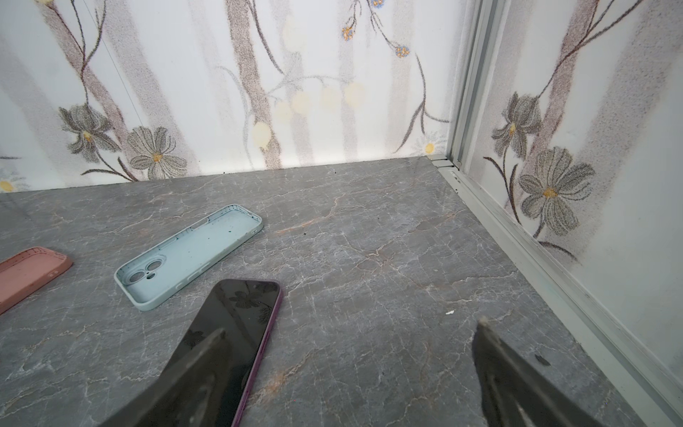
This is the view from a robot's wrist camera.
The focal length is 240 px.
The real-world distance between pixel (548, 199) and the blue case at (192, 254) is approximately 0.461 m.
Straight-line distance, pixel (183, 194) to pixel (374, 117): 0.367 m.
Looking at pixel (374, 117) and the blue case at (192, 254), what sits nearer the lens is the blue case at (192, 254).
Pixel (534, 200) sits 0.348 m from the camera.
Pixel (183, 194) lies at roughly 0.401 m from the camera.
Between pixel (633, 271) and pixel (548, 199), the nearer to the camera turns out to be pixel (633, 271).
From the lens, pixel (310, 282) is about 0.254 m away.
The distance from the camera to pixel (238, 257) is 0.287 m.
